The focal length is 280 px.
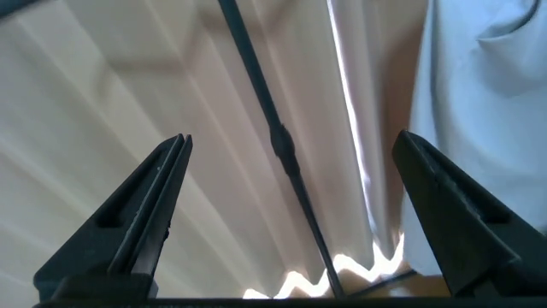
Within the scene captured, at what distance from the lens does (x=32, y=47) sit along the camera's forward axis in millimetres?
451

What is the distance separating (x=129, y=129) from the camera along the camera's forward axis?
565 millimetres

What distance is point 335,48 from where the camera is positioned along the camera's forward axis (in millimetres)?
531

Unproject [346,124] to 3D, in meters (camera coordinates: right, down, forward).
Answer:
(0.176, -0.067, 0.643)

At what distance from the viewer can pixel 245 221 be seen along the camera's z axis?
2.656 feet

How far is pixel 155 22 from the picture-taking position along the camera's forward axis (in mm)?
473

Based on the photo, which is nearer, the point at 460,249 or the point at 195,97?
the point at 460,249

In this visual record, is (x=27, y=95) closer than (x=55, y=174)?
Yes

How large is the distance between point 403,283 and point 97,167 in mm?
1023

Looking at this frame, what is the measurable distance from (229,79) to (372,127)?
0.352 metres

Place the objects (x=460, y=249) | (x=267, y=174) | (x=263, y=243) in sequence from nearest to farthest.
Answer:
(x=460, y=249) → (x=267, y=174) → (x=263, y=243)

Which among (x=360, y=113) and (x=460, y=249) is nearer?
(x=460, y=249)

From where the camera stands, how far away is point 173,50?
0.508 metres

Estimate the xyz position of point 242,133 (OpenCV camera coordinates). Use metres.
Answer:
(-0.061, -0.045, 0.618)

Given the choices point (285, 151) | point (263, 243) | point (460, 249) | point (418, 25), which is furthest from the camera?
point (263, 243)

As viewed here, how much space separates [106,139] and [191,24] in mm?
304

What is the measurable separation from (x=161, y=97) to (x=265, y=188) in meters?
0.355

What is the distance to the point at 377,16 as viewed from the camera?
521 millimetres

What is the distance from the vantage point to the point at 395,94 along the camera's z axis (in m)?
0.617

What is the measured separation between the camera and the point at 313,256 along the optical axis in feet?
3.189

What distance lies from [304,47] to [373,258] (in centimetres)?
83.0

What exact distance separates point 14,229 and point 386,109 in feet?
2.999

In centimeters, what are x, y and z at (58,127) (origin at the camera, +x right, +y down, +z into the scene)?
(-40.3, -5.0, 52.9)
